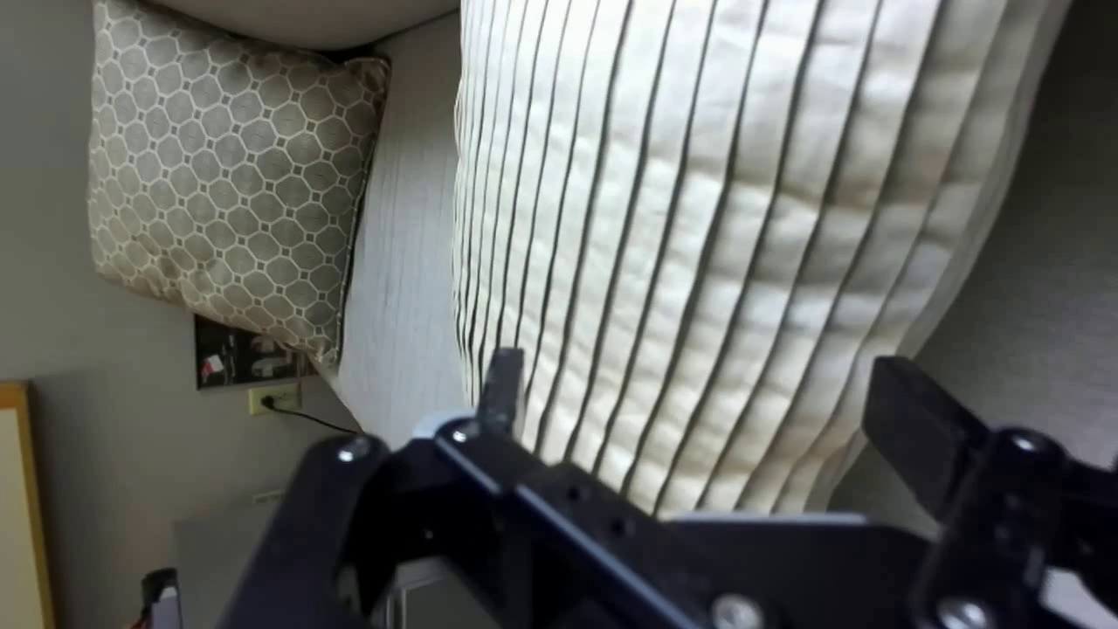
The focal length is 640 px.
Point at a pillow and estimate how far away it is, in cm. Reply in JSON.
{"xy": [234, 129], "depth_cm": 81.5}
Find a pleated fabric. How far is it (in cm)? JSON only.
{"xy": [735, 164], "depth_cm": 19.0}
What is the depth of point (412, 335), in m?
0.827
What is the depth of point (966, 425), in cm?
12.6
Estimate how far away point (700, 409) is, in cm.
22.7
